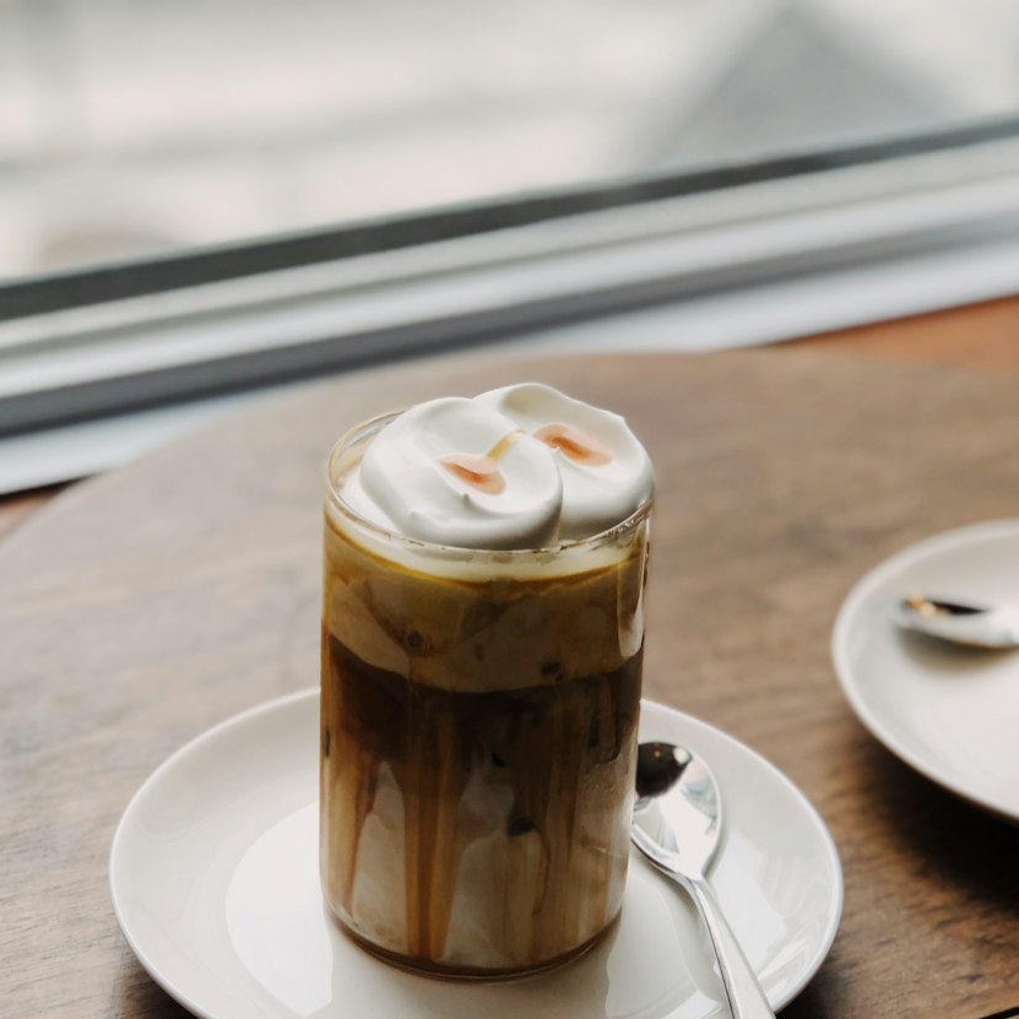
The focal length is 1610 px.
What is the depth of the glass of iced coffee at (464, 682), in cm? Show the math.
Opposite edges: (509, 389), (490, 979)
Real size ≈ 17.5 cm
Size in the image = √((509 − 490)² + (979 − 389)²) = 590 px
Distance = focal length × real size ÷ size in the image = 1610 × 17.5 ÷ 590 = 47.8 cm
